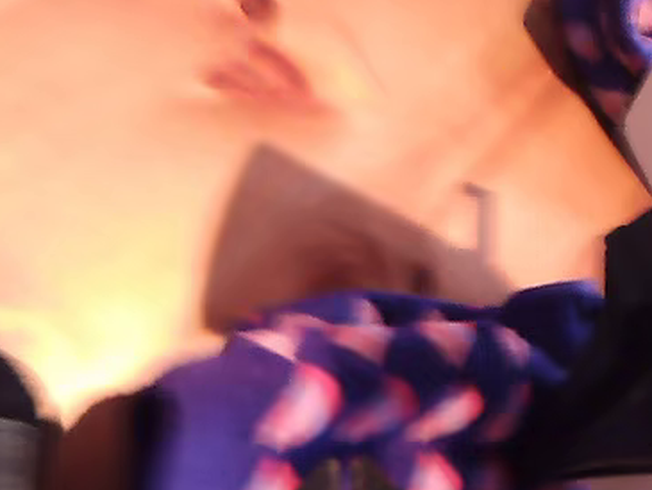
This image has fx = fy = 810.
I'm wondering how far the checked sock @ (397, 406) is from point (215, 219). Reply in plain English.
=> A straight line from point (215, 219) to the checked sock @ (397, 406) would be 8.2 centimeters long.
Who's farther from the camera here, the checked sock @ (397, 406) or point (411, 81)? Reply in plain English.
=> Of the checked sock @ (397, 406) and point (411, 81), the one with the larger depth is point (411, 81).
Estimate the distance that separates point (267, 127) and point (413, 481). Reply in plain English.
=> The distance separating point (267, 127) and point (413, 481) is roughly 12.3 centimeters.
